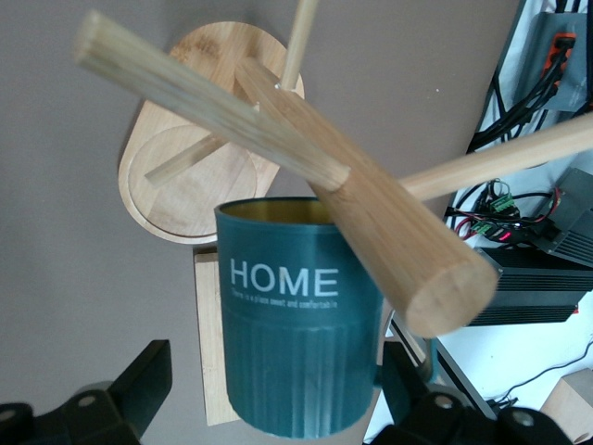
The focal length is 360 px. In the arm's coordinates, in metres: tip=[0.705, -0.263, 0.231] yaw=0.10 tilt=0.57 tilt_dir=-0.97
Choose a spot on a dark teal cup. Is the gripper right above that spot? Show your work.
Dark teal cup: at (298, 357)
Going straight down, the gripper lands at: (276, 362)
Offset right in the image ≈ 0.006 m
Offset up in the image ≈ 0.022 m
Image right, in the arm's axes = (cos(yaw), sin(yaw)) = (cos(0.10), sin(0.10)) = (0.995, 0.100)
Image up, in the arm's axes = (-sin(yaw), cos(yaw)) = (-0.100, 0.995)
Move = offset right × image right + offset up × image up = 0.006 × (0.995, 0.100) + 0.022 × (-0.100, 0.995) = (0.004, 0.022) m
Goal = tip + move = (0.705, -0.263) + (0.004, 0.022) = (0.709, -0.241) m
Distance to move = √(0.004² + 0.022²) = 0.022 m
Lined up (within 0.02 m)? 0.022 ≥ 0.02, so no
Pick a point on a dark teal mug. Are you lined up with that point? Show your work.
Dark teal mug: at (298, 314)
Going straight down, the gripper lands at: (276, 362)
Offset right in the image ≈ 0.008 m
Offset up in the image ≈ 0.039 m
Image right, in the arm's axes = (cos(yaw), sin(yaw)) = (cos(0.10), sin(0.10)) = (0.995, 0.100)
Image up, in the arm's axes = (-sin(yaw), cos(yaw)) = (-0.100, 0.995)
Move = offset right × image right + offset up × image up = 0.008 × (0.995, 0.100) + 0.039 × (-0.100, 0.995) = (0.004, 0.040) m
Goal = tip + move = (0.705, -0.263) + (0.004, 0.040) = (0.709, -0.223) m
Distance to move = √(0.004² + 0.040²) = 0.040 m
Lined up (within 0.02 m)? 0.040 ≥ 0.02, so no
